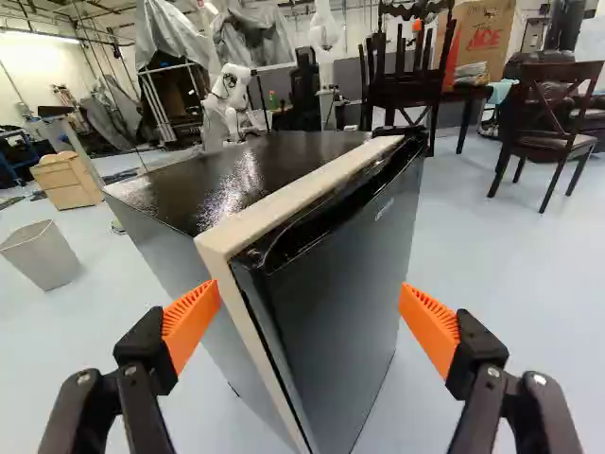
Input: At what distance from the camera does the surface at 300,413 appear?
Output: The surface at 300,413 appears at a camera distance of 32.0 centimeters.
Input: Need depth of the surface at 119,75 from the camera.
Output: The depth of the surface at 119,75 is 611.9 centimeters.
Input: The surface at 480,299 is how far from the camera?
Output: The surface at 480,299 lies at roughly 103.6 centimeters from the camera.
Input: Which is at a greater distance from the camera, the surface at 413,372 or the surface at 142,68?
Output: When the surface at 413,372 and the surface at 142,68 are compared by camera distance, the farther is the surface at 142,68.
Input: Please tell me the depth of the surface at 407,200 as seen from the camera.
Output: The surface at 407,200 is at a depth of 44.6 centimeters.
Input: How far apart are the surface at 119,75 and the surface at 407,200 in real space, point to point?
Output: The surface at 119,75 and the surface at 407,200 sit about 907.7 centimeters from each other.
